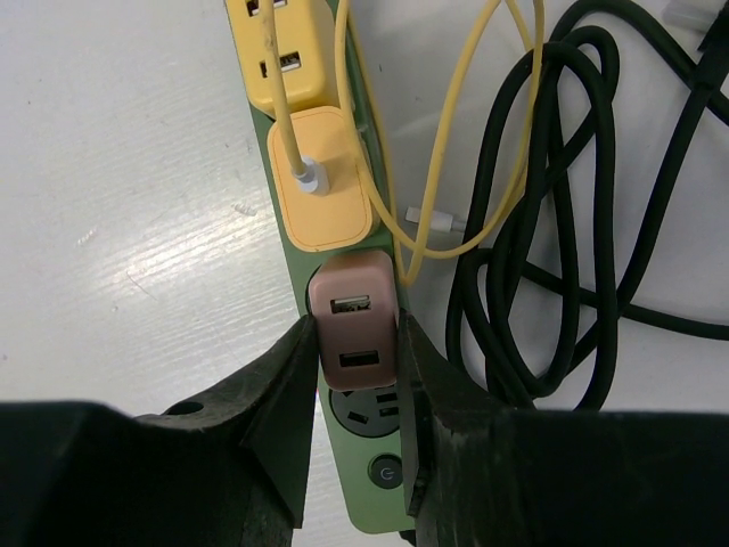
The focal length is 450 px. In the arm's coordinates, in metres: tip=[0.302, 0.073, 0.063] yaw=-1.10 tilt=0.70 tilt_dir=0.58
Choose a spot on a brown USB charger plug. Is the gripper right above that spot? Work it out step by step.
Brown USB charger plug: at (353, 296)
Spot straight below the gripper: (357, 326)
Gap right in the picture ≈ 0.000 m
Gap up in the picture ≈ 0.013 m
Picture right, in the arm's axes = (cos(yaw), sin(yaw)) = (cos(-1.10), sin(-1.10)) = (0.454, -0.891)
Picture up, in the arm's axes = (-sin(yaw), cos(yaw)) = (0.891, 0.454)
Move = gap right × picture right + gap up × picture up = 0.000 × (0.454, -0.891) + 0.013 × (0.891, 0.454) = (0.012, 0.006) m
Target = tip + move = (0.302, 0.073) + (0.012, 0.006) = (0.314, 0.079) m
Distance to move = √(0.012² + 0.006²) = 0.013 m
Lined up (within 0.02 m)? 0.013 < 0.02, so yes
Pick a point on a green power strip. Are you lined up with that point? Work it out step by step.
Green power strip: at (376, 509)
Spot straight below the gripper: (357, 326)
Gap right in the picture ≈ 0.002 m
Gap up in the picture ≈ -0.099 m
Picture right, in the arm's axes = (cos(yaw), sin(yaw)) = (cos(-1.10), sin(-1.10)) = (0.454, -0.891)
Picture up, in the arm's axes = (-sin(yaw), cos(yaw)) = (0.891, 0.454)
Move = gap right × picture right + gap up × picture up = 0.002 × (0.454, -0.891) + (-0.099) × (0.891, 0.454) = (-0.087, -0.047) m
Target = tip + move = (0.302, 0.073) + (-0.087, -0.047) = (0.215, 0.026) m
Distance to move = √((-0.087)² + (-0.047)²) = 0.099 m
Lined up (within 0.02 m)? 0.099 ≥ 0.02, so no
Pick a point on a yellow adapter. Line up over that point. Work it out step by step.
Yellow adapter: at (333, 221)
Spot straight below the gripper: (357, 326)
Gap right in the picture ≈ -0.006 m
Gap up in the picture ≈ 0.035 m
Picture right, in the arm's axes = (cos(yaw), sin(yaw)) = (cos(-1.10), sin(-1.10)) = (0.454, -0.891)
Picture up, in the arm's axes = (-sin(yaw), cos(yaw)) = (0.891, 0.454)
Move = gap right × picture right + gap up × picture up = -0.006 × (0.454, -0.891) + 0.035 × (0.891, 0.454) = (0.028, 0.021) m
Target = tip + move = (0.302, 0.073) + (0.028, 0.021) = (0.330, 0.094) m
Distance to move = √(0.028² + 0.021²) = 0.035 m
Already lined up (within 0.02 m)? 0.035 ≥ 0.02, so no
